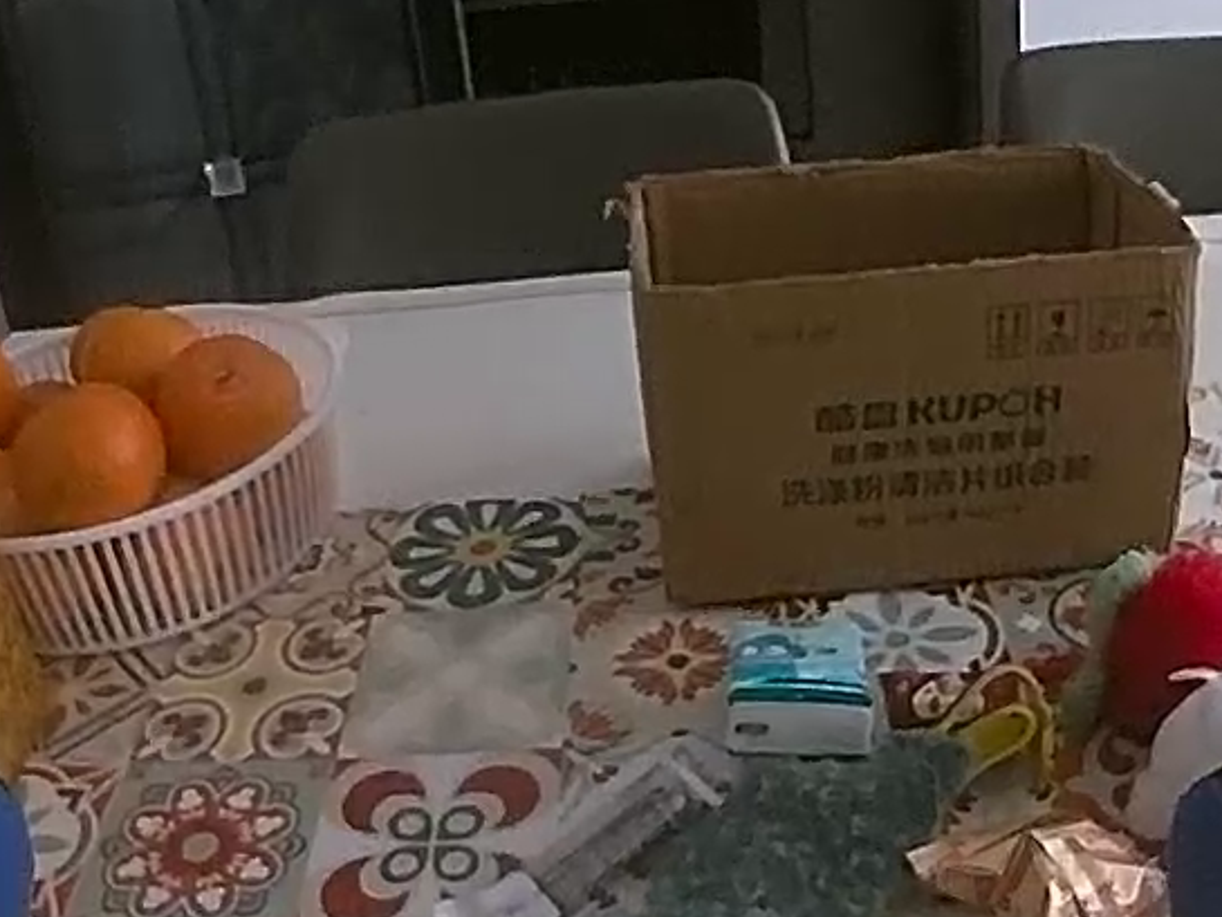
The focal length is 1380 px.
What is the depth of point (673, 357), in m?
0.55
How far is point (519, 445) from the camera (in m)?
0.77
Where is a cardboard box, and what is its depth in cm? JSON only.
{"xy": [920, 368], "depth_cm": 54.6}
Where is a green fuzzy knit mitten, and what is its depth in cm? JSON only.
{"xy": [770, 895], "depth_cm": 42.5}
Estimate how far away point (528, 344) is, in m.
0.89
